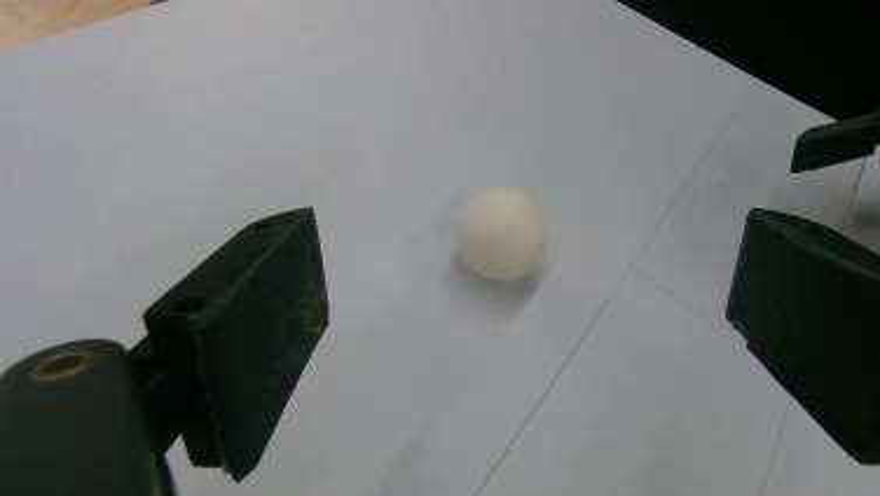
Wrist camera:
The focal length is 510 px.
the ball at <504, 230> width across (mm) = 38
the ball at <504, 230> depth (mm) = 201
